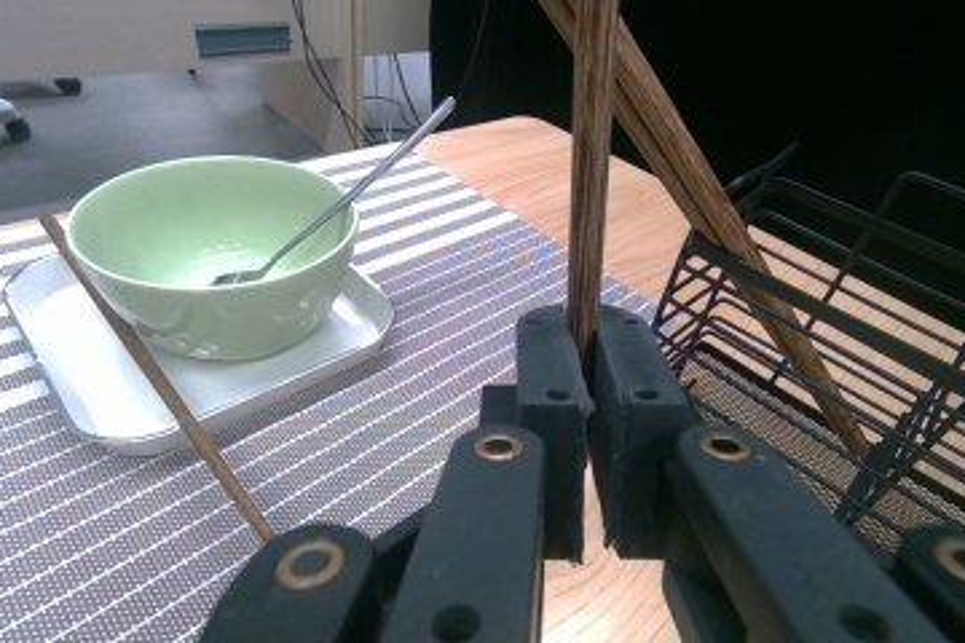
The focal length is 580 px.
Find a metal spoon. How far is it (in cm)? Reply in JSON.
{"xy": [381, 170], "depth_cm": 30.2}
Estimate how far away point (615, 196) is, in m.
0.51
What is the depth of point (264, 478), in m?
0.25
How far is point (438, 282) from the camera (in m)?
0.37
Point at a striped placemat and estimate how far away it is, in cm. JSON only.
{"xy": [100, 539], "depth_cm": 21.6}
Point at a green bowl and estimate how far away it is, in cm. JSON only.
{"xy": [188, 221], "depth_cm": 31.2}
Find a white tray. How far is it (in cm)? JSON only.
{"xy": [116, 411], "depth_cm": 25.7}
